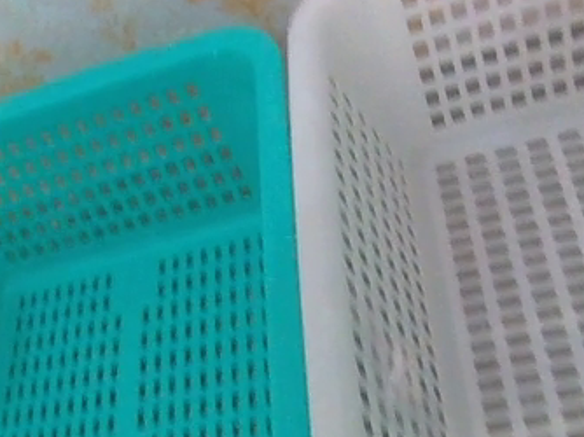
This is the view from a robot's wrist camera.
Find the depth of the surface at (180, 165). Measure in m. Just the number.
0.373
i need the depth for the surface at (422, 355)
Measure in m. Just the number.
0.286
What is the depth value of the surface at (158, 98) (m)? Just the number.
0.348
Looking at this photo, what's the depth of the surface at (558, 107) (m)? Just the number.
0.355
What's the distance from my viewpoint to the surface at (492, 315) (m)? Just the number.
0.313
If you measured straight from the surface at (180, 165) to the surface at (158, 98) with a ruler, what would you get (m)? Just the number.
0.040
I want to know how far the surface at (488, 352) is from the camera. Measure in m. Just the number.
0.304
